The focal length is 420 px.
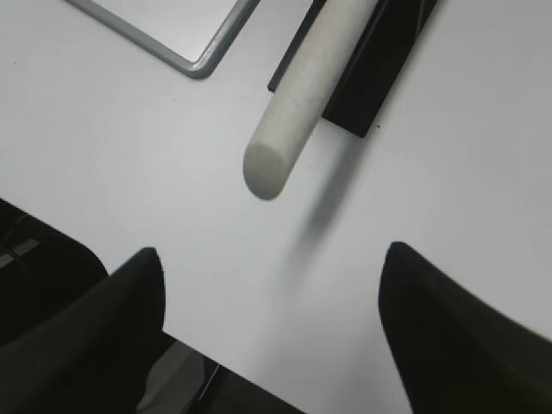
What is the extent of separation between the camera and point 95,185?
297mm

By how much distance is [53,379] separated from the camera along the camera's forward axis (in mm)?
63

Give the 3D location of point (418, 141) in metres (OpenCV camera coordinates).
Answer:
(0.099, -0.035, 0.299)

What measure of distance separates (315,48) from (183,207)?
0.173m

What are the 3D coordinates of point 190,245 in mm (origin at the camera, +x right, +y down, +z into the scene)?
(-61, 38, 293)

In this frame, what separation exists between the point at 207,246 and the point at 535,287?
22.6 cm

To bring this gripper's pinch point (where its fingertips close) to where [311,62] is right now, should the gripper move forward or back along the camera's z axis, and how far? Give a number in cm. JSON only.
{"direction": "forward", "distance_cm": 3.3}

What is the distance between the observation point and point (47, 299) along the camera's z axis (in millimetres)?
287

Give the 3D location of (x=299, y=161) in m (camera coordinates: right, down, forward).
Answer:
(0.016, -0.021, 0.298)

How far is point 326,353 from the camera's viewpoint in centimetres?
28.7

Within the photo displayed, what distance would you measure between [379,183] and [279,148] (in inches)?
6.42

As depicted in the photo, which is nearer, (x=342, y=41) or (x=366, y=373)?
(x=342, y=41)

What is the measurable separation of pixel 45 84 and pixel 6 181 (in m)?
0.074

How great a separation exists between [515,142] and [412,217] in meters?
0.089

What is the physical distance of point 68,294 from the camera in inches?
11.29

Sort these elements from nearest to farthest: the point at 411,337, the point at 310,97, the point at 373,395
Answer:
the point at 411,337
the point at 310,97
the point at 373,395

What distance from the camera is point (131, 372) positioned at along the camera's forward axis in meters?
0.098

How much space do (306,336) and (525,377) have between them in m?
0.237

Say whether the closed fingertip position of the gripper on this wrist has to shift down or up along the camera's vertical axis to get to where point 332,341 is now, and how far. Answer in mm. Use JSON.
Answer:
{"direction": "down", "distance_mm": 76}

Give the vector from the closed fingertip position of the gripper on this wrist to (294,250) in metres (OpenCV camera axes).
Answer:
(0.013, 0.016, 0.172)

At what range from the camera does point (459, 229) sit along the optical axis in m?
0.294

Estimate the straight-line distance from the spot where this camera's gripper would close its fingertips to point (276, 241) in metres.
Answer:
0.173

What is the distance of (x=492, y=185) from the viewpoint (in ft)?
0.972

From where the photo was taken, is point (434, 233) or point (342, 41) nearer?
point (342, 41)

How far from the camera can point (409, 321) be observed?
0.101 meters

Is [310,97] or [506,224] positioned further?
[506,224]

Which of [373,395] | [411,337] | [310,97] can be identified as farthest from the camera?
[373,395]
